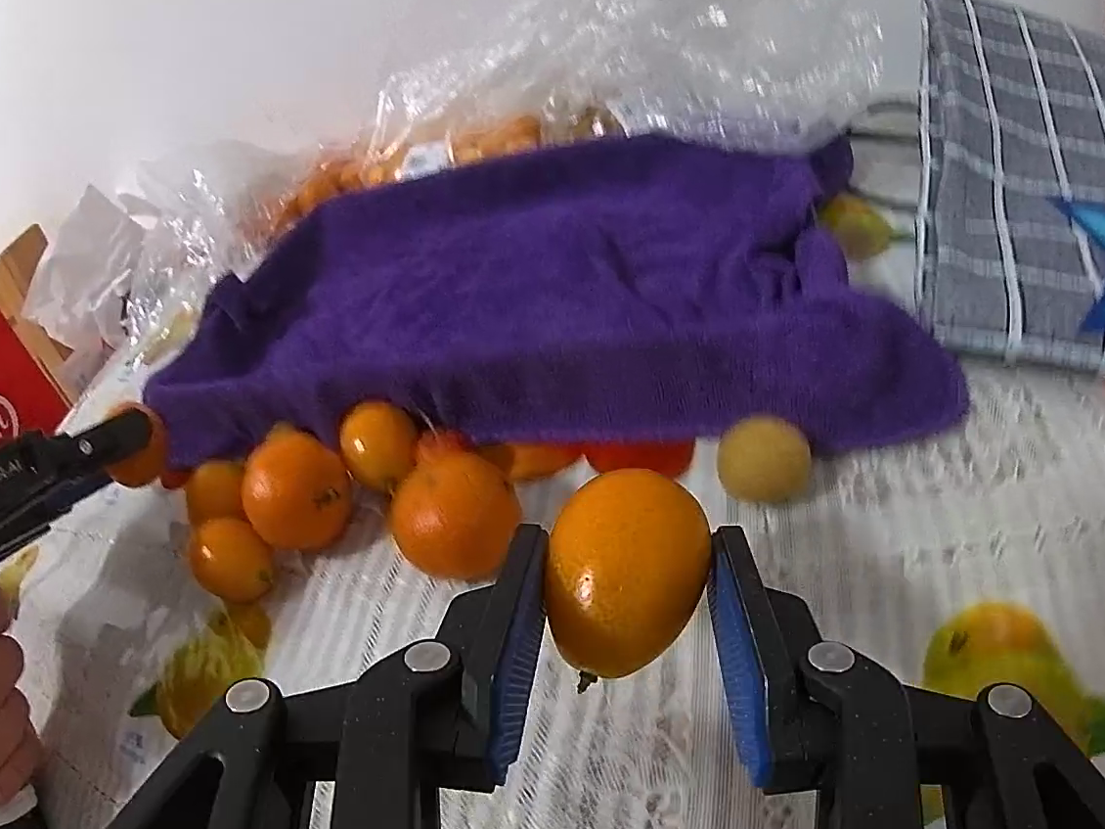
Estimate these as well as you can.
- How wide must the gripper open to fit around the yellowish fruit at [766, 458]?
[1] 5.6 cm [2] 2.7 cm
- 2
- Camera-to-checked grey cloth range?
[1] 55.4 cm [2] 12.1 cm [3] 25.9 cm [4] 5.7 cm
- 3
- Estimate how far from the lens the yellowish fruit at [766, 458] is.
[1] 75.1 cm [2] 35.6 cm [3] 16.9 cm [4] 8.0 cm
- 3
